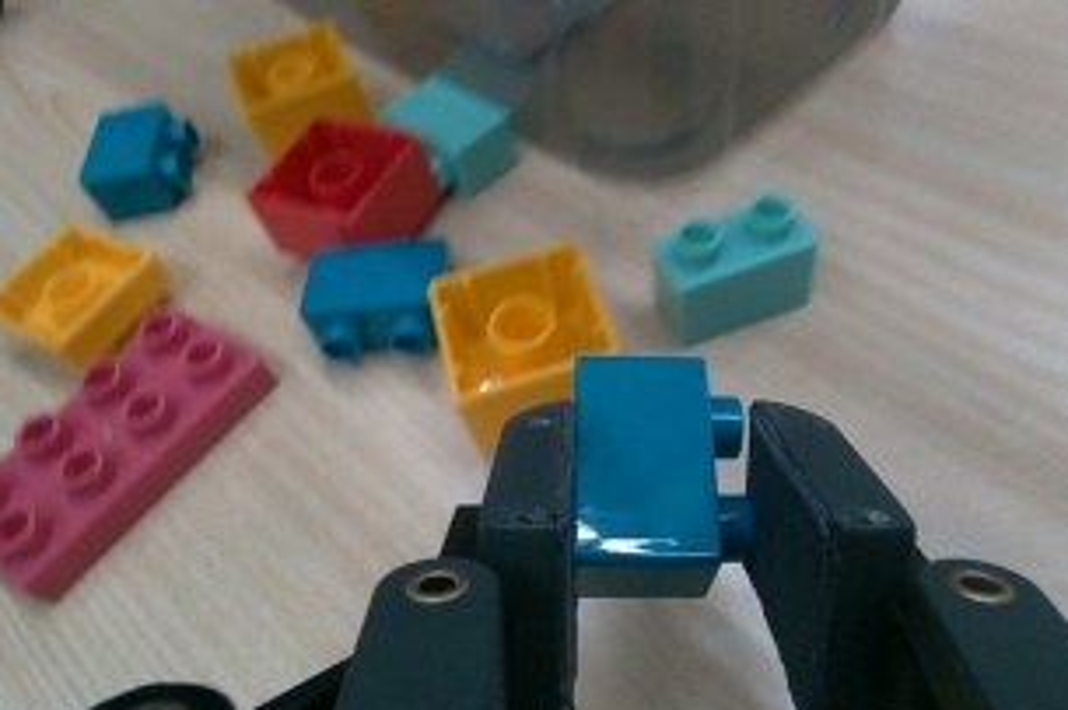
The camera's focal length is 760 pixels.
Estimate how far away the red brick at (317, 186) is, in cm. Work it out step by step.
Physical size: about 4.2 cm
Opposite edges: (249, 201), (428, 164)
Size in pixels = sqrt((428 - 249)^2 + (201 - 164)^2) = 183 px
Depth = focal length * physical size / size in pixels = 760 * 4.2 / 183 = 17.4 cm
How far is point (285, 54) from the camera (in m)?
0.216
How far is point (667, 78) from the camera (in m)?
0.167
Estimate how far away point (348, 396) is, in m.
0.170
